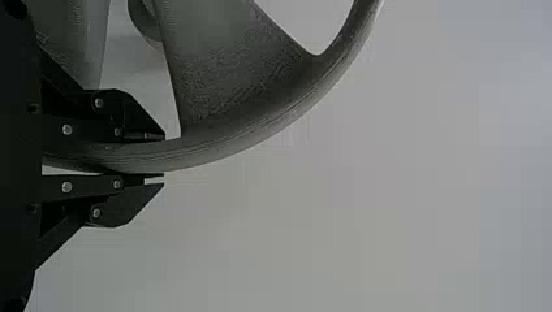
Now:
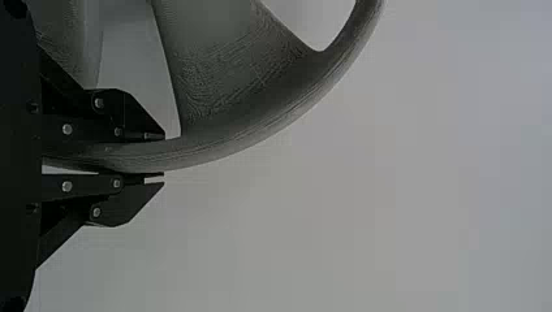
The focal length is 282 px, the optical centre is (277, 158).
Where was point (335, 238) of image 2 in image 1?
[302, 259]
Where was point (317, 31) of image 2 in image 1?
hidden
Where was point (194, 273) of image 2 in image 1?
[189, 283]
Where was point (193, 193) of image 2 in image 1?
[192, 218]
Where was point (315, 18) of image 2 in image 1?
hidden
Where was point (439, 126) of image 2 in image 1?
[385, 173]
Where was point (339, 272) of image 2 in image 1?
[305, 287]
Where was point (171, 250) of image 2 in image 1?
[172, 263]
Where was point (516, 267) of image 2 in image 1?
[451, 288]
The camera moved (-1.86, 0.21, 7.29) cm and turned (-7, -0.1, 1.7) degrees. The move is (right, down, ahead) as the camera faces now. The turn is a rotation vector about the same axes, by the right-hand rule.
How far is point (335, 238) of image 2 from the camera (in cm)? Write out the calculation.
Same point in image 1: (302, 259)
Lens distortion: small
Without the rotation = (302, 259) rotated by (7, 0.1, -1.7) degrees = (304, 221)
Parallax in x = 304 - 335 = -31 px
Pixels from centre = 304 - 277 = 27 px
Depth = (focal length · move right - pixels from centre · move ahead) / parallax = (282 · (-1.86) - 27 · 7.29) / (-31) = (-524.52 - 196.83) / (-31) = -721.35 / (-31) = 23.3 cm
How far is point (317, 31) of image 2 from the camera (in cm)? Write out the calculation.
Same point in image 1: hidden, so can't triangulate
Estimated depth ≈ 23.1 cm
